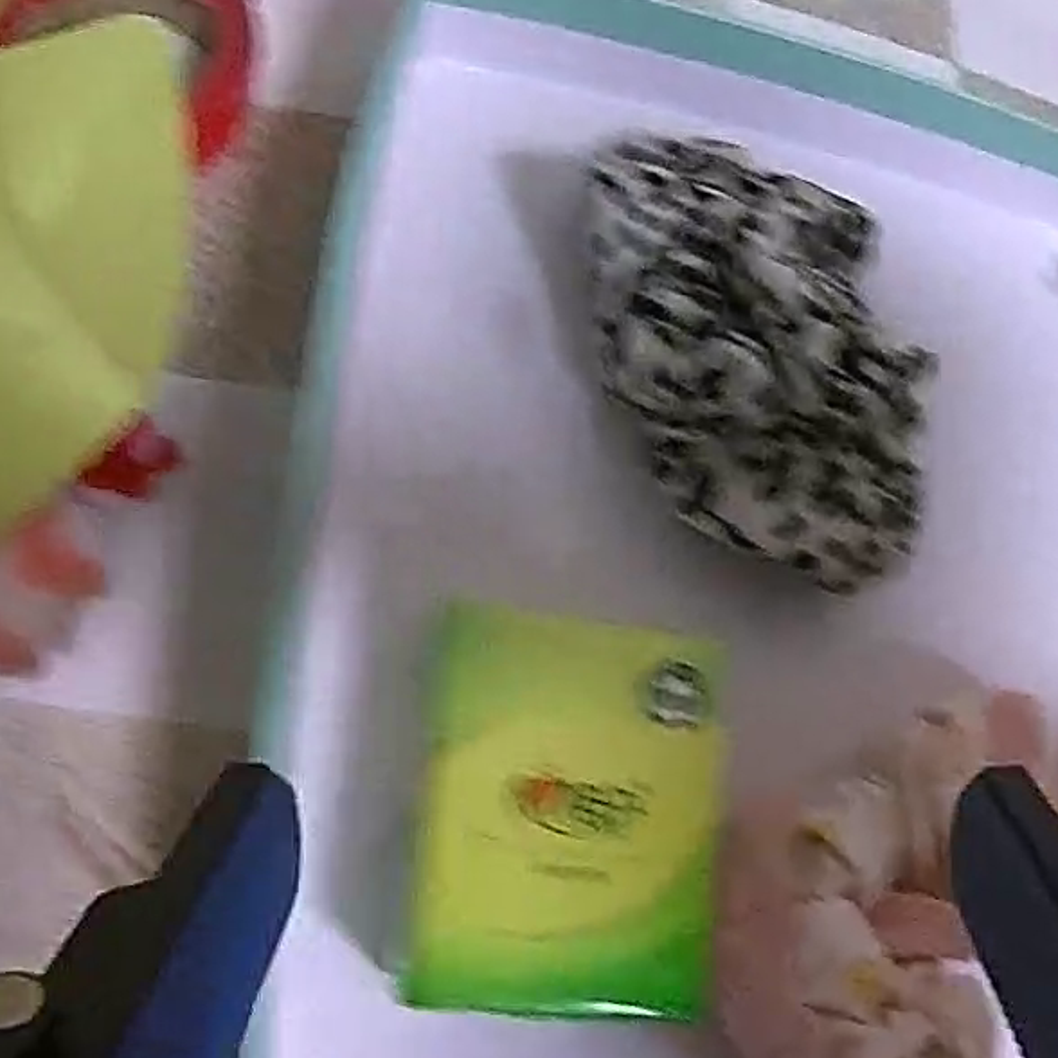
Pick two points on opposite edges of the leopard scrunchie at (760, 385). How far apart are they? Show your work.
Actual size ≈ 6.3 cm
Edges: (592, 352), (933, 378)
Size in the image = √((933 − 592)² + (378 − 352)²) = 342 px
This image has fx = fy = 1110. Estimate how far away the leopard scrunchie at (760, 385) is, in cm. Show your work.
Distance = focal length × actual size / size in the image = 1110 × 6.3 / 342 = 20.4 cm
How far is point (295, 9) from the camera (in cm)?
22.1
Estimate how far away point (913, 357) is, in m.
0.198
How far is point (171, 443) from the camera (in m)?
0.179
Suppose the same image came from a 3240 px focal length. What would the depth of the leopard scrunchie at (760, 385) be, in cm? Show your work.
Distance = focal length × actual size / size in the image = 3240 × 6.3 / 342 = 59.7 cm
